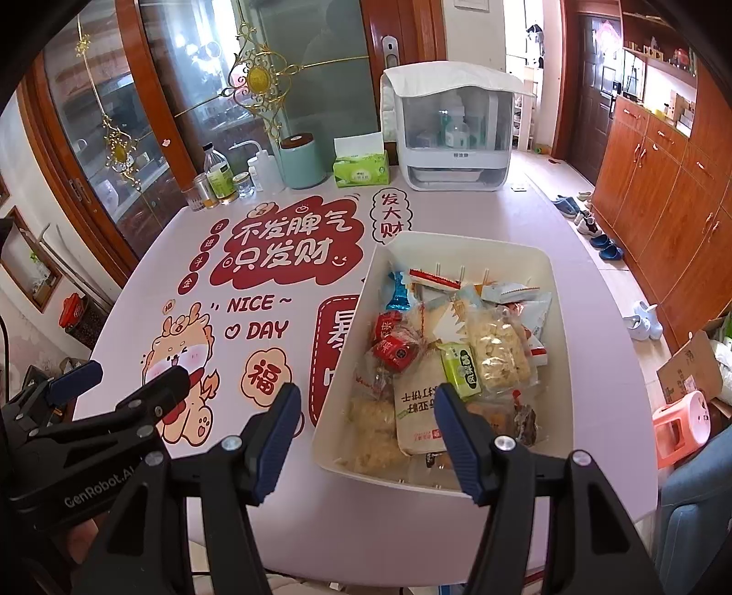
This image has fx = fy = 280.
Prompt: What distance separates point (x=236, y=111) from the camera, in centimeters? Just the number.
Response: 56.4

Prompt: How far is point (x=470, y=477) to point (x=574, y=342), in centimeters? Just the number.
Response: 37.6

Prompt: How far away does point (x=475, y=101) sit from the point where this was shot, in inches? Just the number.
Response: 15.9

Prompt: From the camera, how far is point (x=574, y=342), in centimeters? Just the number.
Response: 32.9

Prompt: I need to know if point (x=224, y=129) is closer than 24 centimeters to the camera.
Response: No

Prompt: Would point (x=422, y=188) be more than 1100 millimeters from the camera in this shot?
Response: No

